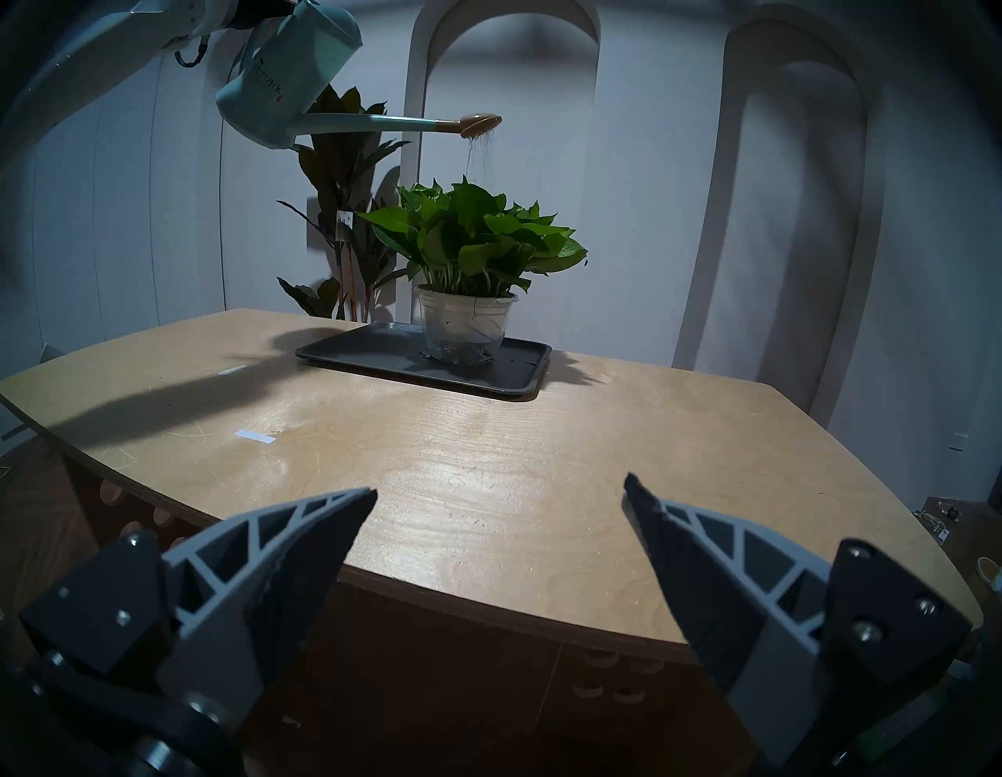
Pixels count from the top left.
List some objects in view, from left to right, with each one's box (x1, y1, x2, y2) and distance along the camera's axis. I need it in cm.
- green potted plant: [277, 85, 409, 321], 149.3 cm
- black tray: [295, 322, 551, 396], 61.8 cm
- green potted plant: [356, 177, 587, 364], 48.4 cm

